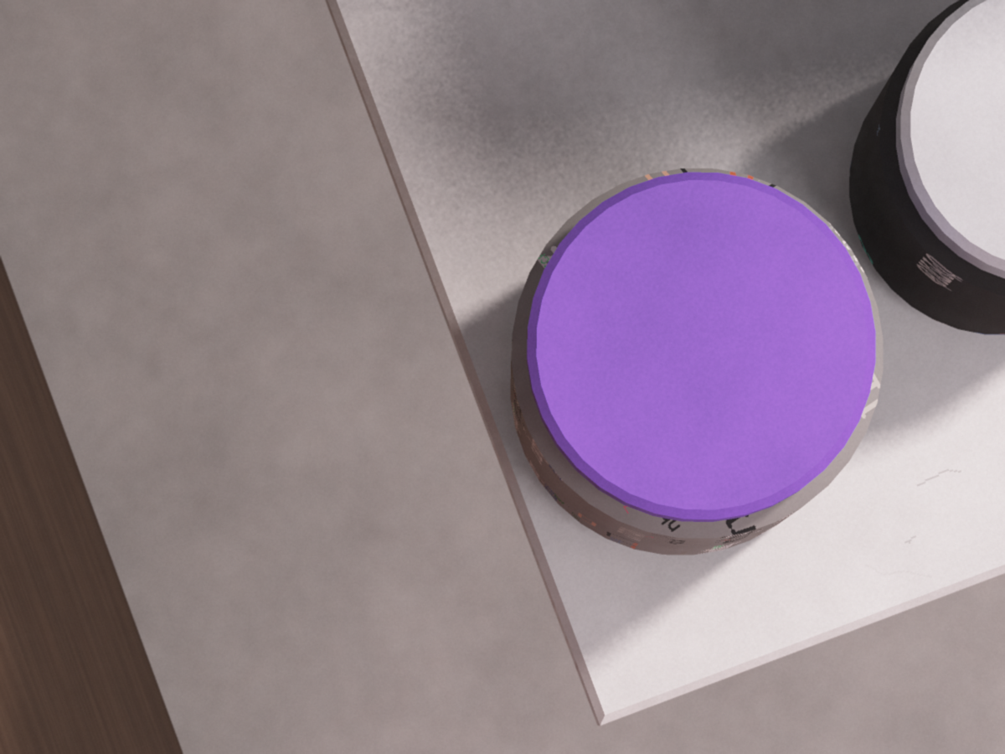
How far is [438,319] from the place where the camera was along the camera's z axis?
184.1cm

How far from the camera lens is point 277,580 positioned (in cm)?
183.1

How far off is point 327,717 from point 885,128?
0.93 meters

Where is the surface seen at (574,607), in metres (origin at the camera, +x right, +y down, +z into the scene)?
(0.018, 0.056, 1.012)

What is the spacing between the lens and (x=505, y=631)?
1.83 m

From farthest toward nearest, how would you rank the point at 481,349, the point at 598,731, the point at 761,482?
the point at 598,731, the point at 481,349, the point at 761,482

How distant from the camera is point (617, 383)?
2.950 ft

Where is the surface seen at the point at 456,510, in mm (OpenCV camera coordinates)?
(-20, 59, 1834)

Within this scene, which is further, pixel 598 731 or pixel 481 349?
pixel 598 731

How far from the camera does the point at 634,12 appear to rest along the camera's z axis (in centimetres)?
102.4

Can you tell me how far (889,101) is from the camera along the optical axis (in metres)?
0.93

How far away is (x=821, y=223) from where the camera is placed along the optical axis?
903 mm

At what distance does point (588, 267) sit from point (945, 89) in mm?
89

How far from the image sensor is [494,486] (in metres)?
1.83

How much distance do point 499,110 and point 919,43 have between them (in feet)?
0.43

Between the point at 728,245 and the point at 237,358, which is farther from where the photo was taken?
the point at 237,358

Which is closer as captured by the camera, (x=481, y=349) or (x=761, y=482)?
(x=761, y=482)

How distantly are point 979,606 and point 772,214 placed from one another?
95.0cm

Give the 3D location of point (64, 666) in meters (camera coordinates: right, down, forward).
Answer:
(-0.152, 0.100, 1.443)

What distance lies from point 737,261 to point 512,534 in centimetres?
93.7

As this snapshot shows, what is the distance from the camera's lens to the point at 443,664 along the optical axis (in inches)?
71.97

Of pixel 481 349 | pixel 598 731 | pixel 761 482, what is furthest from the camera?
pixel 598 731

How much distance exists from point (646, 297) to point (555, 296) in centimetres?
2.0
